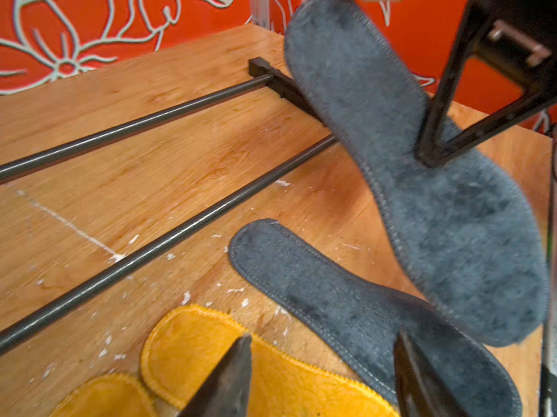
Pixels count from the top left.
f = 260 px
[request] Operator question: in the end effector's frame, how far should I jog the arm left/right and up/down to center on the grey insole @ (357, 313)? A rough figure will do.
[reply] 0.04 m right, 0.09 m down
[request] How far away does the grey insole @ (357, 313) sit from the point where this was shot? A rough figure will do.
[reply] 0.22 m
